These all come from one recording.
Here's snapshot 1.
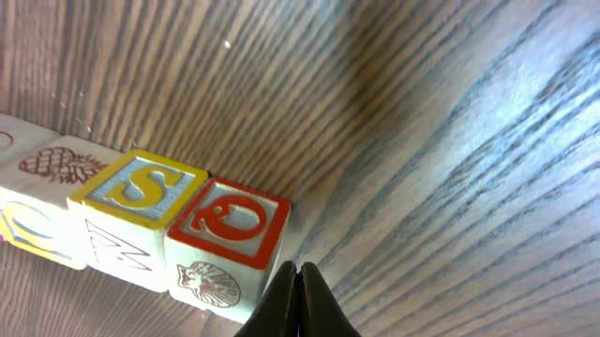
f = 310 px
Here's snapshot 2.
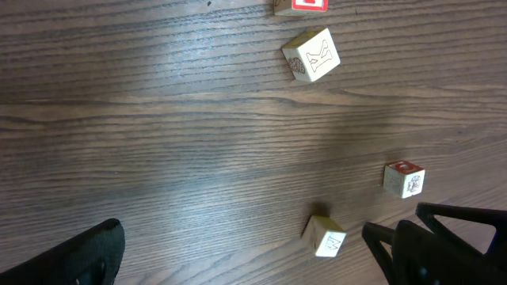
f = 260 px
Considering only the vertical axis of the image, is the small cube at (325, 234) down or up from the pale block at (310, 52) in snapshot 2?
down
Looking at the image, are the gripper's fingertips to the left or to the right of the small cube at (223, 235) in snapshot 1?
right
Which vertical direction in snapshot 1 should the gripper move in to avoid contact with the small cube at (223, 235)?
down
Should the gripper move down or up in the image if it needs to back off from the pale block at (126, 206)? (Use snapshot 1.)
down
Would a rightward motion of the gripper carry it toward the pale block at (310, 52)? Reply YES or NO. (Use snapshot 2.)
YES
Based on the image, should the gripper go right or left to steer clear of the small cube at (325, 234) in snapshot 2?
left
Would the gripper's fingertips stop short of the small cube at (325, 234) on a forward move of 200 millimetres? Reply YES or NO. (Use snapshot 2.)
NO
